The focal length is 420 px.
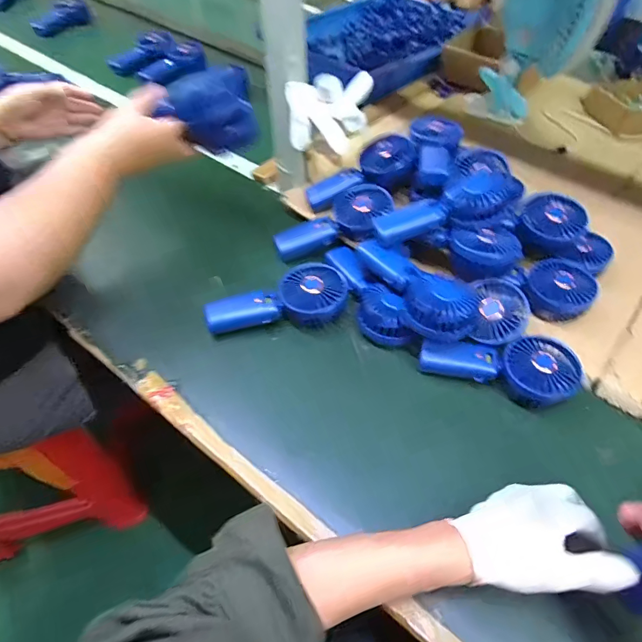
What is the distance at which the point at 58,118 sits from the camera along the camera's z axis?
0.800 m

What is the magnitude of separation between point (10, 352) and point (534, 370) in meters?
0.813

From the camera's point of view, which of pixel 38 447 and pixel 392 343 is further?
pixel 38 447

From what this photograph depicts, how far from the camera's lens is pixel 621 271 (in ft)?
1.992

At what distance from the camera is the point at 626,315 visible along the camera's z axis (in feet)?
1.875

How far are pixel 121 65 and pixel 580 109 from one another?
41.87 inches

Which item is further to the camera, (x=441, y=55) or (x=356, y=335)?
(x=441, y=55)

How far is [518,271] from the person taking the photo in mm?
562

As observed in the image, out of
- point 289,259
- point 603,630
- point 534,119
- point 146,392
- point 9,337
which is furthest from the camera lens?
point 534,119

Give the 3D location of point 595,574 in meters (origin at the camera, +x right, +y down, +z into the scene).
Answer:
(0.211, 0.194, 0.295)

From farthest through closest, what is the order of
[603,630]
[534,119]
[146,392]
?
1. [534,119]
2. [146,392]
3. [603,630]

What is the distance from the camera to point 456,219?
0.545 meters

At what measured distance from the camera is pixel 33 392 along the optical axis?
769 millimetres

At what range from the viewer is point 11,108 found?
0.741 metres

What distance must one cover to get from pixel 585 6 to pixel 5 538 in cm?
158.2

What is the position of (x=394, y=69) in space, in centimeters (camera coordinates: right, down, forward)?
(18.2, -60.3, 103.0)

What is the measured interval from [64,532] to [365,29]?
1.454m

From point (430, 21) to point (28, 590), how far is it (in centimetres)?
161.4

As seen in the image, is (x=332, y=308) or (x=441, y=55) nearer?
(x=332, y=308)

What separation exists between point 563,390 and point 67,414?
2.717ft

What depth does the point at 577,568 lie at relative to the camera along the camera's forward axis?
0.991 ft

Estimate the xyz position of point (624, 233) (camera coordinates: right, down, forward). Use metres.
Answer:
(0.470, -0.134, 0.619)

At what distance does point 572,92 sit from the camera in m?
0.904
